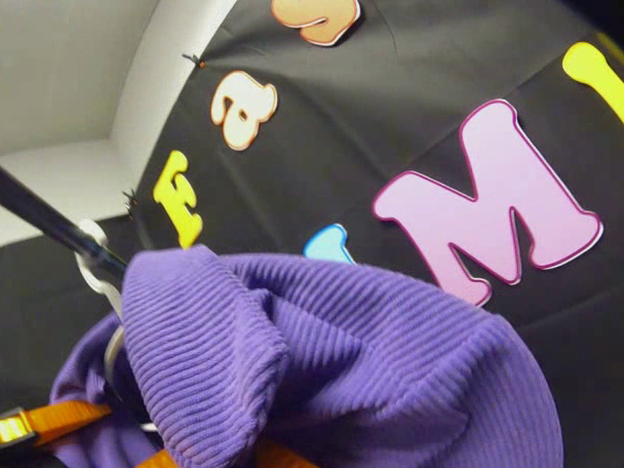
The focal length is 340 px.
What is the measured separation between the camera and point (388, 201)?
0.59 m

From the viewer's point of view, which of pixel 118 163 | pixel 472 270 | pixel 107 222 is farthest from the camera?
pixel 118 163

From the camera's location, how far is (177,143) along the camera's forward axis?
1.02 m

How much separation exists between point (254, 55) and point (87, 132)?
2.17 meters

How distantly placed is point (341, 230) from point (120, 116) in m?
2.35

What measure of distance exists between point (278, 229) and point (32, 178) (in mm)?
2120

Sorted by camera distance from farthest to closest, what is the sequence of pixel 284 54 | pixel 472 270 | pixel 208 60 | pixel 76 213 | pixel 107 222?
pixel 76 213 > pixel 107 222 > pixel 208 60 > pixel 284 54 > pixel 472 270

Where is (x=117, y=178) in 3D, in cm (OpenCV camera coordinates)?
(-136.5, -51.1, 205.8)

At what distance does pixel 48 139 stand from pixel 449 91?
2.67 metres

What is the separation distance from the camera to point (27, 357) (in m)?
0.81

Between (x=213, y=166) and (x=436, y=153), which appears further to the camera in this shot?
(x=213, y=166)

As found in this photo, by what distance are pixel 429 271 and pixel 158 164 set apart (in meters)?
1.02

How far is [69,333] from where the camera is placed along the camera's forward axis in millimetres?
980

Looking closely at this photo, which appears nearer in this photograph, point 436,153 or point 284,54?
point 436,153

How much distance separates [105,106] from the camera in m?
2.05

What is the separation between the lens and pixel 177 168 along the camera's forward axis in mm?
1038

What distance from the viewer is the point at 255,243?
829mm

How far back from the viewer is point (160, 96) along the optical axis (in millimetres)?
1737

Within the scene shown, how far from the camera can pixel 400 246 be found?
585mm

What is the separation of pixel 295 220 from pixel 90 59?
2.17 metres

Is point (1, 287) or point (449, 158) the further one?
point (1, 287)

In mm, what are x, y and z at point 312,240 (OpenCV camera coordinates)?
(2, 16, 712)

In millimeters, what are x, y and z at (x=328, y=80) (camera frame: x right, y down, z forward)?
(59, -369, 635)
